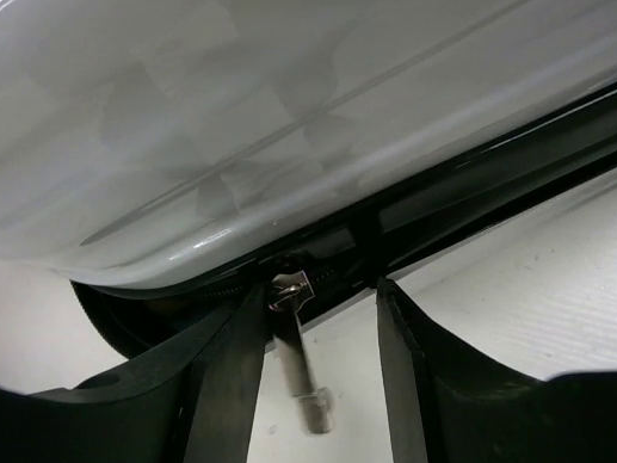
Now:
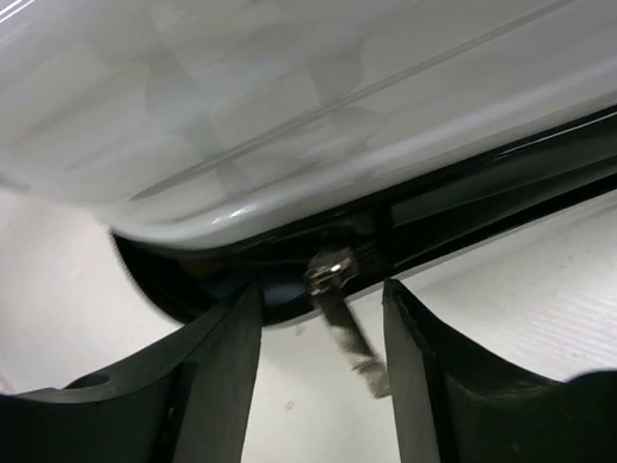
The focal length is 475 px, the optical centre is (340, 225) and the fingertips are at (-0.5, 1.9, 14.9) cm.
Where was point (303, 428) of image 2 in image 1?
[288, 451]
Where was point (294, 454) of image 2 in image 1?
out of view
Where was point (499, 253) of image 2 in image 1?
[466, 259]
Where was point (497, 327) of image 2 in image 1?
[469, 332]
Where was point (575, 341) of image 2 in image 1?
[548, 341]
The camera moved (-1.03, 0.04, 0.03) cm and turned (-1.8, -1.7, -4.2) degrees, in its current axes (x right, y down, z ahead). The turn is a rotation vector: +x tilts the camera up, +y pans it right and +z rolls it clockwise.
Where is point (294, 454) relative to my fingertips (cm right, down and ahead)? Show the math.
Match in image 1: out of view, so can't triangulate
Estimated depth ≈ 27.4 cm
Right of the camera ≈ -2.7 cm
Down from the camera ≈ 13.4 cm
From the fingertips = (right, down, depth) − fingertips = (-2.7, 13.4, 27.4) − (-0.5, 1.9, 14.9) = (-2.2, 11.5, 12.5) cm
Would the fingertips close on that exact spot? no
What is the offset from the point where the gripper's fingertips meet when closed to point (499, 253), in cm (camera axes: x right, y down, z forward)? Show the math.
Match in image 1: (466, 259)
Lens distortion: small
Corrected for the turn = (466, 259) rotated by (1.8, 1.7, 4.2) degrees = (479, 254)
Parallax in x = 479 − 499 = -20 px
Pixels from centre = 479 − 340 = 139 px
Depth = (focal length × move right − pixels from centre × move ahead) ÷ parallax = (475 × (-1.03) − 139 × 0.03) ÷ (-20) = (-489.25 − 4.17) ÷ (-20) = -493.42 ÷ (-20) = 24.7 cm
Right of the camera = (x − centre x) × depth ÷ focal length = (499 − 340) × 24.7 ÷ 475 = 8.3 cm
Down from the camera = (y − centre y) × depth ÷ focal length = (253 − 225) × 24.7 ÷ 475 = 1.5 cm
From the fingertips = (right, down, depth) − fingertips = (8.3, 1.5, 24.7) − (-0.5, 1.9, 14.9) = (8.8, -0.4, 9.8) cm
Would the fingertips close on that exact spot? no
